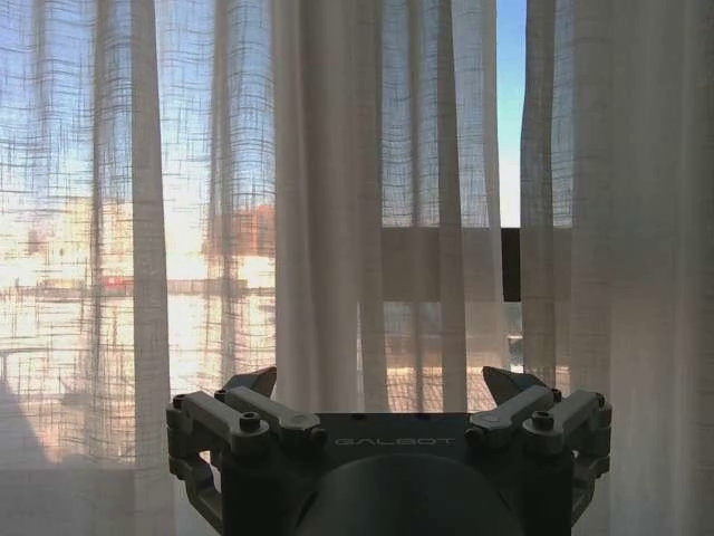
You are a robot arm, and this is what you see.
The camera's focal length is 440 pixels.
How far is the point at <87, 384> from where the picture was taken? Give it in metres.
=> It's about 5.11 m away.
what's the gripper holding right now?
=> nothing, it looks empty
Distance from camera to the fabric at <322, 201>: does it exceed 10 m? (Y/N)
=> N
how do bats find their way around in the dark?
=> many bats use echolocation, making high-pitched sounds and listening for the echoes.
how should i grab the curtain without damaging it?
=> pinch a fold of the fabric gently and slide it sideways slowly so it doesn't snag or tear.
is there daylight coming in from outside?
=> yes, there is
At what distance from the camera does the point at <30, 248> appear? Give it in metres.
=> About 5.14 m.
